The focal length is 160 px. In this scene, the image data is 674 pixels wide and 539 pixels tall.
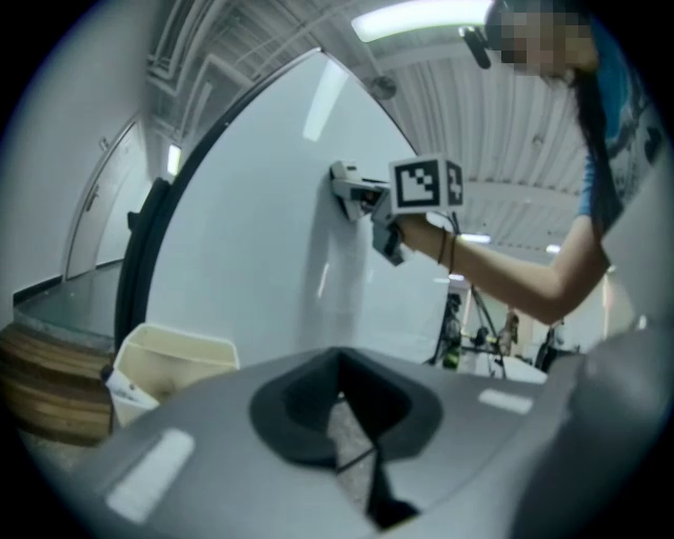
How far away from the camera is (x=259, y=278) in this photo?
211 millimetres

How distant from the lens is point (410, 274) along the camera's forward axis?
51.0cm

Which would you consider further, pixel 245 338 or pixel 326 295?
pixel 326 295

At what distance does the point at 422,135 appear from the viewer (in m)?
1.346

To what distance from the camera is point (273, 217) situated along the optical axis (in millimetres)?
220

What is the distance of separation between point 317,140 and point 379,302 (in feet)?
1.293

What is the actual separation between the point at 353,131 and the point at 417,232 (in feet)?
1.049

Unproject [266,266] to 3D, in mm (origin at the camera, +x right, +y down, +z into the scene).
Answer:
(-105, -4, 218)

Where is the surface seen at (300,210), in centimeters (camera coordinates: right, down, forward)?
(-6.5, -9.8, 24.9)

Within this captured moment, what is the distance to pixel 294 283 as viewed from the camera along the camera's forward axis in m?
0.247

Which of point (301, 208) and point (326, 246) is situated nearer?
point (301, 208)

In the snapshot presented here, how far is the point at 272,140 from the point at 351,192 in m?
0.159

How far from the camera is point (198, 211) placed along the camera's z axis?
6.07 inches

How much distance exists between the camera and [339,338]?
0.313 meters

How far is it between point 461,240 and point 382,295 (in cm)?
24.6

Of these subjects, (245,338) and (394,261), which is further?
(394,261)

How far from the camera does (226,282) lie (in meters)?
0.182

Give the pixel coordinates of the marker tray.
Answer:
[163, 374]
